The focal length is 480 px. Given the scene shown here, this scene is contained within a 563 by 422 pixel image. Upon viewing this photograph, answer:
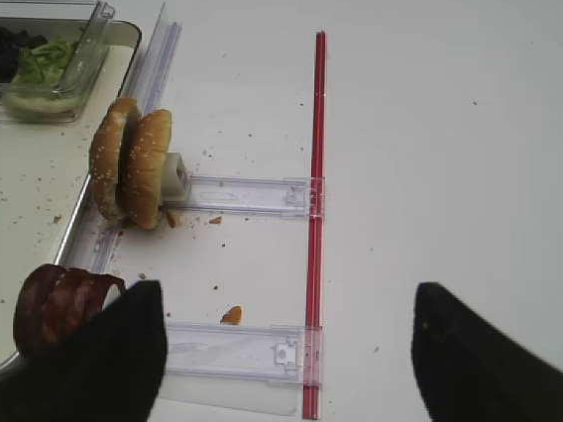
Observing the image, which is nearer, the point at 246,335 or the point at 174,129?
the point at 246,335

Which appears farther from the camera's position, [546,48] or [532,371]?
[546,48]

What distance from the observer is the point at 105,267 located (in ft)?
1.24

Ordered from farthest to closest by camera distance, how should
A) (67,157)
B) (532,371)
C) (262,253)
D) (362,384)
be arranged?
1. (67,157)
2. (262,253)
3. (362,384)
4. (532,371)

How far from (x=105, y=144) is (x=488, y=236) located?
0.980ft

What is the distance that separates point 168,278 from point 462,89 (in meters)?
0.34

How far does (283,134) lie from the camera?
17.84 inches

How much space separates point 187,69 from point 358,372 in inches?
13.49

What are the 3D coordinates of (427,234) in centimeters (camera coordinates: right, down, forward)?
(11.8, 1.9, 39.1)

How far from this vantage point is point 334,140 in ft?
1.47

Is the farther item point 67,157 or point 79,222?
point 67,157

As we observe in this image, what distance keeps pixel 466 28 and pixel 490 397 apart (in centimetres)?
54.6

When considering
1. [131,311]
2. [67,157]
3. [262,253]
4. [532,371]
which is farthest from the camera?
[67,157]

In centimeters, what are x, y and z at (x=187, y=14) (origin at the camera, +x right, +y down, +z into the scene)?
(-10.9, -22.9, 55.7)

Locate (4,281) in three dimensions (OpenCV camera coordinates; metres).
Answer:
(-0.205, 0.052, 0.369)

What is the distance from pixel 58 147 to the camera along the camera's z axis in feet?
1.45

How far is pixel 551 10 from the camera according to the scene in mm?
558

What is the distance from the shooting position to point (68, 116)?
0.46 meters

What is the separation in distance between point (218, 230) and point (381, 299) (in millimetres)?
138

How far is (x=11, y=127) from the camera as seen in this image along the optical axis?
45.5 centimetres

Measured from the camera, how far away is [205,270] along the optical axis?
37.5cm

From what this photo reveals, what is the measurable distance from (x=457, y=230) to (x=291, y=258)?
137 mm

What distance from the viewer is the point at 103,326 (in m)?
0.10
